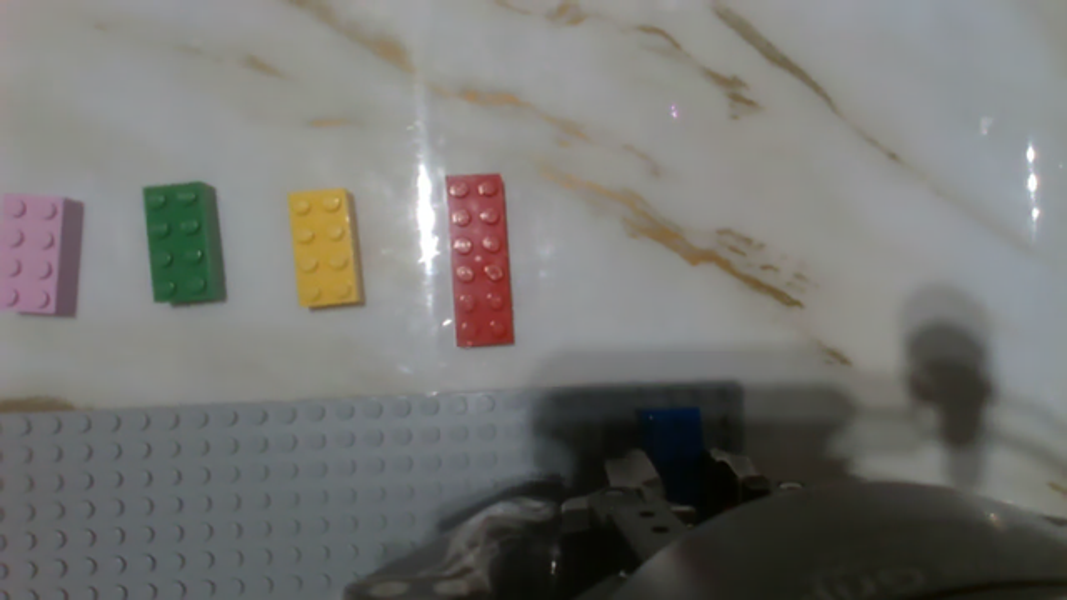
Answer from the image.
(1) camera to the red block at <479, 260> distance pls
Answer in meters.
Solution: Its depth is about 0.215m.
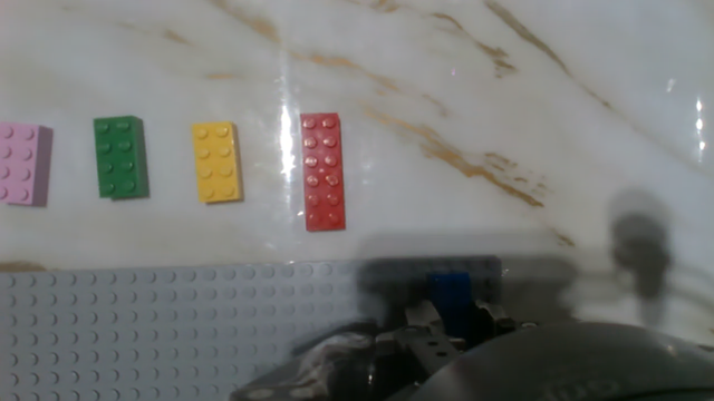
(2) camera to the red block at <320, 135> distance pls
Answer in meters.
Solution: Its depth is about 0.210m.
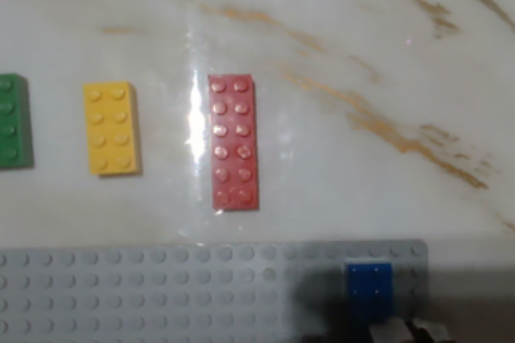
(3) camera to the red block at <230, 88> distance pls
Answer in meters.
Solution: Its depth is about 0.220m.
